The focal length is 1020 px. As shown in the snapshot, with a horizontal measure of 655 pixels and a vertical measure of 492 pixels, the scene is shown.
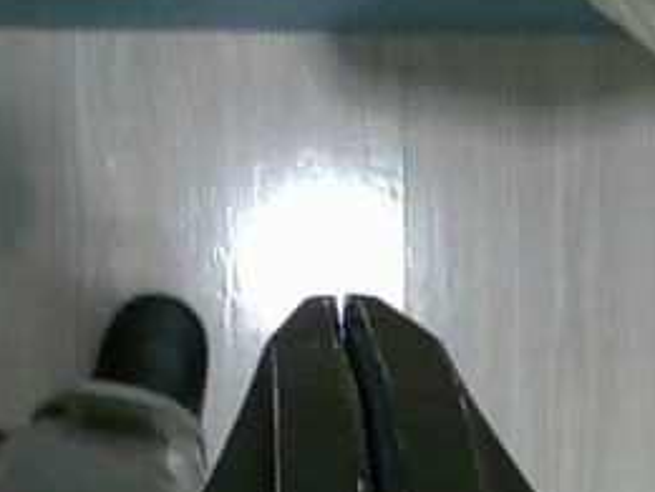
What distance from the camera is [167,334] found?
1.996ft

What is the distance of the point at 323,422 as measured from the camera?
8.3 centimetres

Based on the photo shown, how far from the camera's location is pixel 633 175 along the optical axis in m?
0.680

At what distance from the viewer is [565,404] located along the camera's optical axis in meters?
0.683

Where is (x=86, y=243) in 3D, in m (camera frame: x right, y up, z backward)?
(-0.151, 0.001, -0.633)

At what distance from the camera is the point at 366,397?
0.087m

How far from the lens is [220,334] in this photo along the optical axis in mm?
647

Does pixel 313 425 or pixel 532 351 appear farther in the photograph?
pixel 532 351

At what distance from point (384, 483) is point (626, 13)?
0.279 m

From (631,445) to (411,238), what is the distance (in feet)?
0.661

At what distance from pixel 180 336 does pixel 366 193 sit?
150 millimetres

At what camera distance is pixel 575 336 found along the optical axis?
0.681 meters

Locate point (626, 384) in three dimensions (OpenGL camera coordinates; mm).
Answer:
(197, -91, -688)

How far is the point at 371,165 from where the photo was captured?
2.141 ft

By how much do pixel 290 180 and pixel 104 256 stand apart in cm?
12.7

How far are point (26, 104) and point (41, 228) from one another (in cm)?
7.8

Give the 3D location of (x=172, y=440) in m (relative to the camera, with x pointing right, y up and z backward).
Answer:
(-0.047, -0.059, -0.310)

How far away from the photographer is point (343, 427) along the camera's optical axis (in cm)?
8.2

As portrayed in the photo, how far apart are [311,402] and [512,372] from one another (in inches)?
23.93
